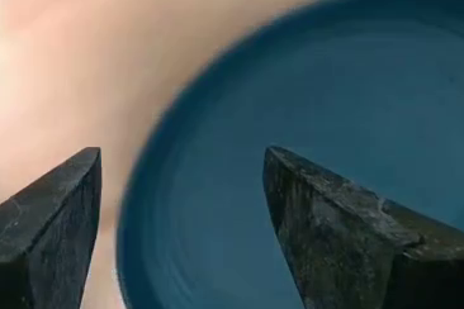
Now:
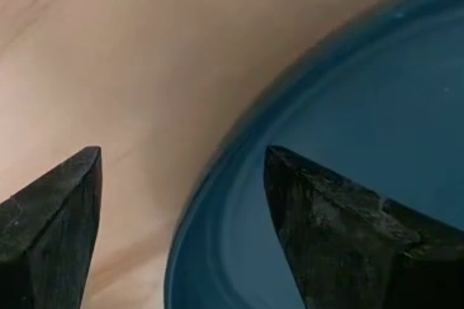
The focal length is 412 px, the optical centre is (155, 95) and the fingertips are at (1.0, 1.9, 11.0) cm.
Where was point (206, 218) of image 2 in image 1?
[144, 193]
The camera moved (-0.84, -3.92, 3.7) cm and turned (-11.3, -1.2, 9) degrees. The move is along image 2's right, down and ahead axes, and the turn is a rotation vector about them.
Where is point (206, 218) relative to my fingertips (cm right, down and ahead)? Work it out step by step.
Same point in image 1: (144, 193)
Lens distortion: small
Without the rotation = (144, 193) rotated by (11.3, 1.2, -9) degrees = (162, 110)
Parallax in y = 110 - 218 = -108 px
Pixels from centre = 110 - 95 = 15 px
Depth = (focal length · move down - pixels from centre · move ahead) / parallax = (412 · (-3.92) - 15 · 3.7) / (-108) = (-1615.04 - 55.5) / (-108) = -1670.54 / (-108) = 15.5 cm
Right of the camera = (x - centre x) · depth / focal length = (206 - 155) · 15.5 / 412 = 1.9 cm
Down from the camera = (y - centre y) · depth / focal length = (218 - 95) · 15.5 / 412 = 4.6 cm
Offset = (right, down, depth) - fingertips = (1.9, 4.6, 15.5) - (1.0, 1.9, 11.0) = (0.9, 2.7, 4.5) cm
Would closing now pinch that exact spot? no
